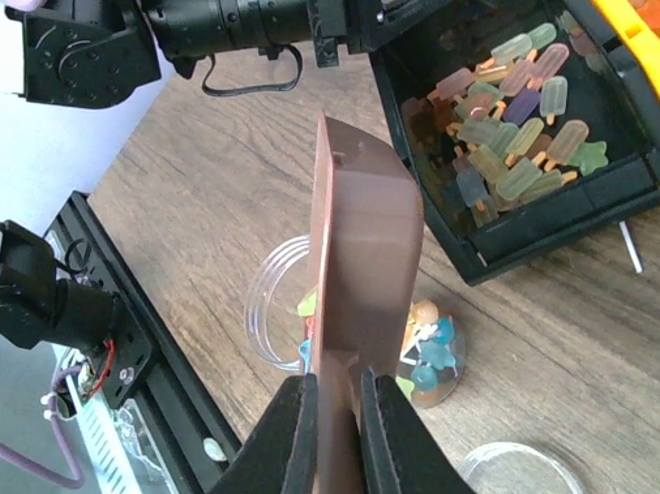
Prompt: Who's farther from the camera here, the point at (22,97) or the point at (138,450)? Tell me briefly.
Response: The point at (138,450) is deeper.

Prompt: So how far away from us is the point at (196,352) in this picture? [centimeters] Tell me briefly.
Response: 44.7 centimetres from the camera.

Prompt: how about the point at (368,258), is it farther than 20 centimetres from the camera
(yes/no)
Response: no

Prompt: What distance separates the point at (196,352) from the point at (89,449)? [centimeters] Tell me briefly.
Response: approx 15.1 centimetres

Prompt: distance camera the point at (124,227)
[centimeters] Tell me briefly.
Response: It's roughly 61.6 centimetres from the lens.

Prompt: Distance of the point at (579,196) from the lens? [centimeters] Tell me briefly.
Response: Roughly 23.9 centimetres from the viewpoint.

Prompt: Depth reading at the point at (89,449)? [centimeters] Tell me briefly.
Response: It's 48.3 centimetres away.

